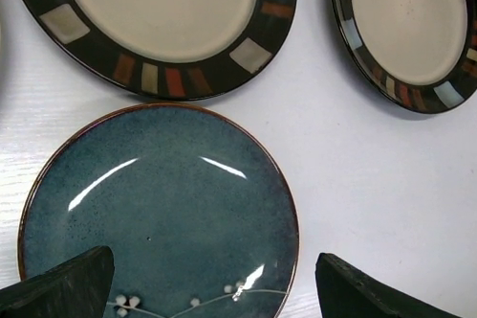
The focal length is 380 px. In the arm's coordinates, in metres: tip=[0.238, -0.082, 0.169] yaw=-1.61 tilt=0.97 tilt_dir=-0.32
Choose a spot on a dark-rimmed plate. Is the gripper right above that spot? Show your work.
Dark-rimmed plate: at (439, 94)
Where the gripper would land: (145, 242)
Offset right in the picture ≈ 0.297 m
Offset up in the picture ≈ 0.153 m
Picture right, in the arm's axes = (cos(yaw), sin(yaw)) = (cos(-1.61), sin(-1.61)) = (-0.039, -0.999)
Picture up, in the arm's axes = (-sin(yaw), cos(yaw)) = (0.999, -0.039)
Move = offset right × picture right + offset up × picture up = 0.297 × (-0.039, -0.999) + 0.153 × (0.999, -0.039) = (0.141, -0.303) m
Goal = tip + move = (0.238, -0.082) + (0.141, -0.303) = (0.379, -0.385) m
Distance to move = √(0.141² + (-0.303)²) = 0.334 m
Lined up (within 0.02 m)? 0.334 ≥ 0.02, so no
